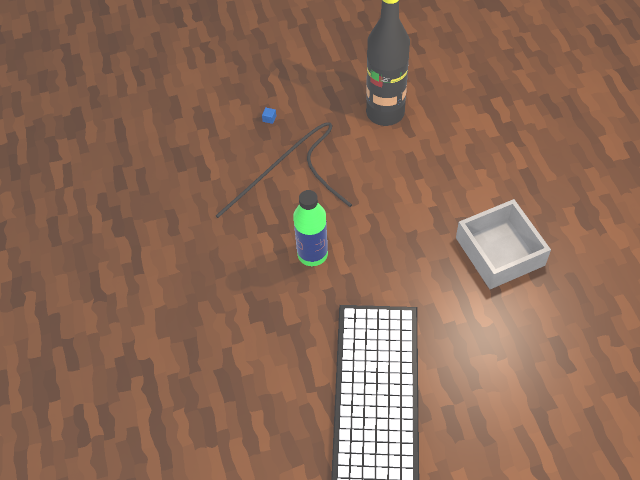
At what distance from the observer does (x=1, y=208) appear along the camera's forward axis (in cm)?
154.1

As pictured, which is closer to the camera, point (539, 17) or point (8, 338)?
point (8, 338)

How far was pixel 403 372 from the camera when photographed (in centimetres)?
131.8

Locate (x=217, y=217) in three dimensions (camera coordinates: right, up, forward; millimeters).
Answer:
(-187, 41, 1513)

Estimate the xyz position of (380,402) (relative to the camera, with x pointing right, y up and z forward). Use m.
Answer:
(0.094, -0.253, 1.290)

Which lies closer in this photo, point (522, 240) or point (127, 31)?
point (522, 240)

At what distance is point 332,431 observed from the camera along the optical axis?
1285 mm

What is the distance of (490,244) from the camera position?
145.7cm

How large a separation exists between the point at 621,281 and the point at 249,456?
68.8cm

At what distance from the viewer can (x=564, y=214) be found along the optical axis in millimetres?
1490

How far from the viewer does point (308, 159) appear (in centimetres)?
157.1

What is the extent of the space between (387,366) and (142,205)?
55.2cm

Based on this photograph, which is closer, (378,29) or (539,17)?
(378,29)

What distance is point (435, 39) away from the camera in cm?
174.2

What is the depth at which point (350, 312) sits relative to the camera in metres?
1.378

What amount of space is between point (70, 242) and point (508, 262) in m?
0.778

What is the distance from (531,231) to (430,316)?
22.8cm

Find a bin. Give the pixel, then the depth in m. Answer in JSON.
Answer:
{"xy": [502, 243], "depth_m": 1.458}
